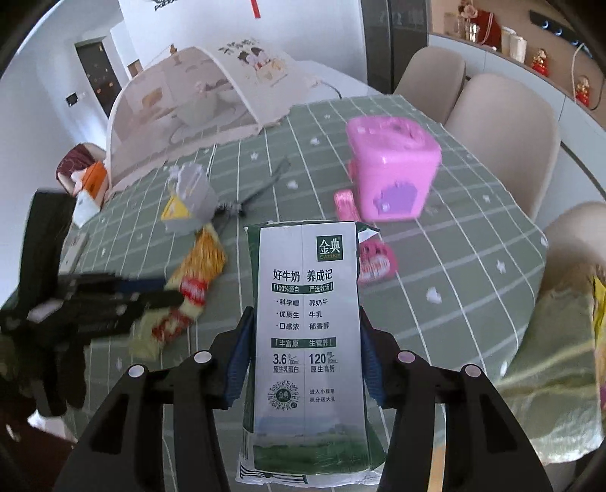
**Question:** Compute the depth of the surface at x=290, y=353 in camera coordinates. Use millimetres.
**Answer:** 98 millimetres

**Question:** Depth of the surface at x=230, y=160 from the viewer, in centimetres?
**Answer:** 35.5 centimetres

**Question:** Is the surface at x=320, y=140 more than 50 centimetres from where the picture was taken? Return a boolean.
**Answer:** False

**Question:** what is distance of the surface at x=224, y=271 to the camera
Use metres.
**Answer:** 0.236 metres

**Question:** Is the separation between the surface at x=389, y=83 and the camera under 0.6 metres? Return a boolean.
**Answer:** False

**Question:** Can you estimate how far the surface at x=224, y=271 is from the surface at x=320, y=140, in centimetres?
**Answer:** 25.8 centimetres

